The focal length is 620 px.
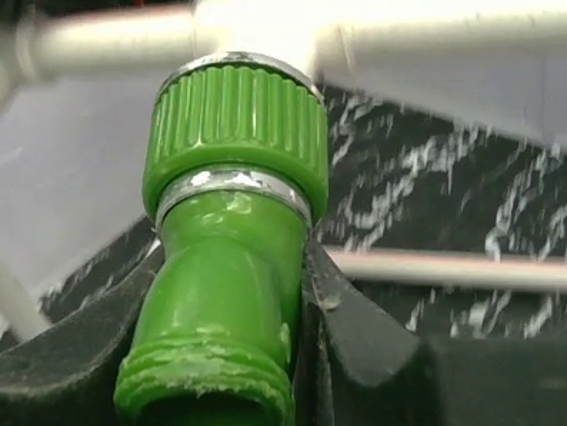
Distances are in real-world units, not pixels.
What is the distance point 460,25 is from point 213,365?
162 millimetres

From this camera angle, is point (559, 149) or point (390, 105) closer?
point (559, 149)

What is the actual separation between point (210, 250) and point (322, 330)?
0.82 inches

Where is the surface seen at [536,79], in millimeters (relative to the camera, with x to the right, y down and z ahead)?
(283, -150, 690)

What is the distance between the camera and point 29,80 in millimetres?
290

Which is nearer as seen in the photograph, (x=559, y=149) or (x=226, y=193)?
(x=226, y=193)

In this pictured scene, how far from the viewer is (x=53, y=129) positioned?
2.396 ft

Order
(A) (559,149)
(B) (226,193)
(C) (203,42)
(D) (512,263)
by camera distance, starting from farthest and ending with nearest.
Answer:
(A) (559,149) > (D) (512,263) > (C) (203,42) > (B) (226,193)

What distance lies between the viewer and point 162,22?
26.4 cm

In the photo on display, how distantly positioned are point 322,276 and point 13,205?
70.0 centimetres

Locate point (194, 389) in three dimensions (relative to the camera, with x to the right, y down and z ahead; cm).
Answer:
(-1.1, 2.1, 7.5)

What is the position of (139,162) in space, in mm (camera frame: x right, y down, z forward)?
(-196, -69, 837)

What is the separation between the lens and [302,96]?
0.123 m

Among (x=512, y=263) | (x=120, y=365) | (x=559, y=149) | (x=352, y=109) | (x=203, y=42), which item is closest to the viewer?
(x=120, y=365)

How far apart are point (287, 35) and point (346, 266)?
0.439 m

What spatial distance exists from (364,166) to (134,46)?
52.7 centimetres

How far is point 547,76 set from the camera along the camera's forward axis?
0.678 m

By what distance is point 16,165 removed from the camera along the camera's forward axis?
2.346 ft

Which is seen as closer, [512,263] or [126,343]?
[126,343]

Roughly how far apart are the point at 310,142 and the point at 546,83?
64.8 centimetres

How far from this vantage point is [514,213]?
0.655m

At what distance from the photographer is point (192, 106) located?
116mm

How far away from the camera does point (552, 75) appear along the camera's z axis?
67.3cm
